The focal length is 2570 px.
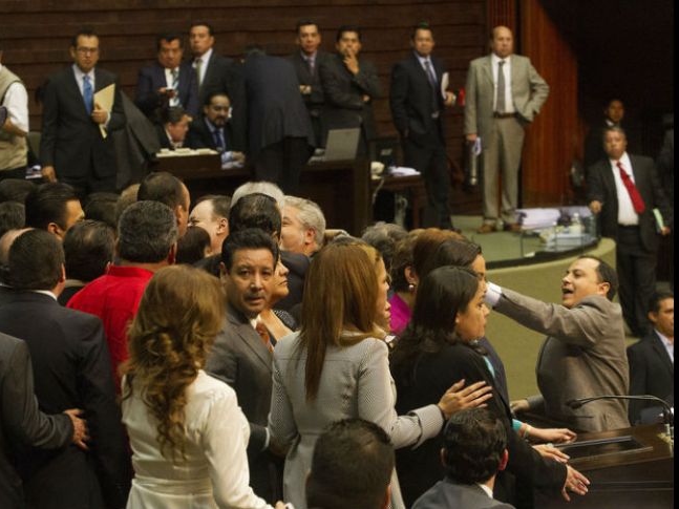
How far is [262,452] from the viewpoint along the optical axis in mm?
6773

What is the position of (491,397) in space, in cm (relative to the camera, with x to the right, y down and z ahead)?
(39, 37, 664)

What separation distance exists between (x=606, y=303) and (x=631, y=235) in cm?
983

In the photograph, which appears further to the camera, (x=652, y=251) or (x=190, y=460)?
(x=652, y=251)

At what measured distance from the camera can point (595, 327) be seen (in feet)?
30.6

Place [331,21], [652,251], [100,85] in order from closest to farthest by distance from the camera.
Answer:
[100,85]
[652,251]
[331,21]

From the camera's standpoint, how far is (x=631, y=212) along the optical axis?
753 inches

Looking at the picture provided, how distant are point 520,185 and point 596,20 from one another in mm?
2001

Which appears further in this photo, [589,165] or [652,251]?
[589,165]

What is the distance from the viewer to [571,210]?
1824 centimetres

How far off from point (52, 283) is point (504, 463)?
1435 mm

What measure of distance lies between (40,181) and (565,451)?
8628 millimetres

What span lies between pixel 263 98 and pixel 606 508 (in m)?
9.34

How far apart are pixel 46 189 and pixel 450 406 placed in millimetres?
3365

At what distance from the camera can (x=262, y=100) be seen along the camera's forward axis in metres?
16.3

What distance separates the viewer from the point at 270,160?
16.4 m

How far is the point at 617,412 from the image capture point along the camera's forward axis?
9.25 metres

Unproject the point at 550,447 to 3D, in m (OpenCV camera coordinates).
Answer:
(0.60, 0.55, 7.33)

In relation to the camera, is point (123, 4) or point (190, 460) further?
point (123, 4)

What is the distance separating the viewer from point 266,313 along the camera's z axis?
7472mm

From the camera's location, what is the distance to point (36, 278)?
666 centimetres

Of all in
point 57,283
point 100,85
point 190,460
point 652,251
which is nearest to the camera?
point 190,460

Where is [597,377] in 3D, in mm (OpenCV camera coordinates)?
(951, 452, 9463)
